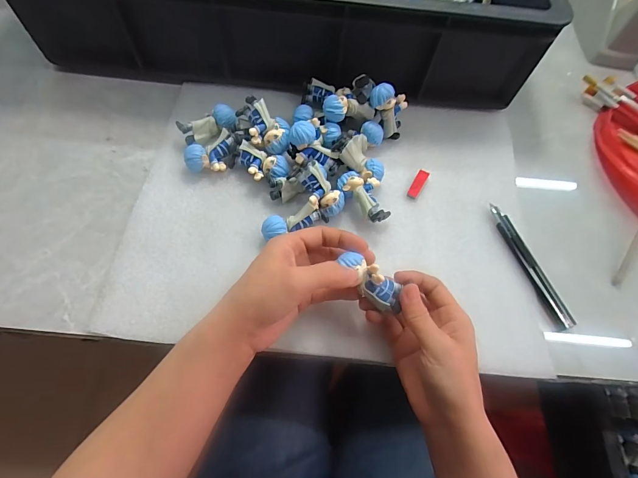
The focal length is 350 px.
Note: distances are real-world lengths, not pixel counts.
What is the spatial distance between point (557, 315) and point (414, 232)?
6.01 inches

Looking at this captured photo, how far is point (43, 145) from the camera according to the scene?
0.387 meters

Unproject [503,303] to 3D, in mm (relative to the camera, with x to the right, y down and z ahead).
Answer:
(176, 61, 331)

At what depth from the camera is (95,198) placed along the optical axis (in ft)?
1.183

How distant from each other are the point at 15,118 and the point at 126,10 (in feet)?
0.610

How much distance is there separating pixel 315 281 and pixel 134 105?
34.6 cm

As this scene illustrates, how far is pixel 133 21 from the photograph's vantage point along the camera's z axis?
376 millimetres

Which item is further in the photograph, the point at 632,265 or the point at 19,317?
the point at 632,265

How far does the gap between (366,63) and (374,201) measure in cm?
18.0

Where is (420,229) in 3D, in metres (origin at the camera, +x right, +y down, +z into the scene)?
(0.106, -0.010, 0.364)

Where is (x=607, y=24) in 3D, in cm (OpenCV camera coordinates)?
(42.5, -31.6, 51.2)

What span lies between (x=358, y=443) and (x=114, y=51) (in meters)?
0.586

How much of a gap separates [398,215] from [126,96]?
1.185 ft

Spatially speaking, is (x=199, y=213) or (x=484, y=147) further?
(x=484, y=147)

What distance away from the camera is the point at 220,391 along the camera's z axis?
0.247 m

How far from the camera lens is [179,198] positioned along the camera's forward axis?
0.360 meters

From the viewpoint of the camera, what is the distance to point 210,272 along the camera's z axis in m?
0.329

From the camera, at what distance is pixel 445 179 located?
391mm

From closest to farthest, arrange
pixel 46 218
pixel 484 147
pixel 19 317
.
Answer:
pixel 19 317 < pixel 46 218 < pixel 484 147

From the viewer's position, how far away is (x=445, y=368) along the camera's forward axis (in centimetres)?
24.7

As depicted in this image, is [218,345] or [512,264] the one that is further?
[512,264]

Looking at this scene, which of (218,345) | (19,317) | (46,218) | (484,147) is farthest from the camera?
(484,147)

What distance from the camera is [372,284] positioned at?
26.7cm
